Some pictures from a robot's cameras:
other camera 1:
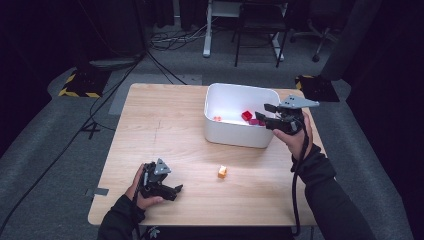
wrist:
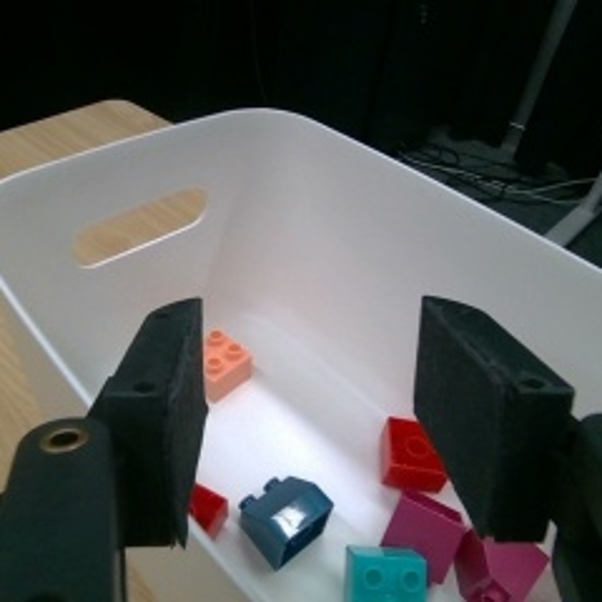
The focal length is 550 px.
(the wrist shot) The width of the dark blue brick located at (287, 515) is 4.0 cm.
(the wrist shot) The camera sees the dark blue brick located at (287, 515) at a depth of 24.9 cm.
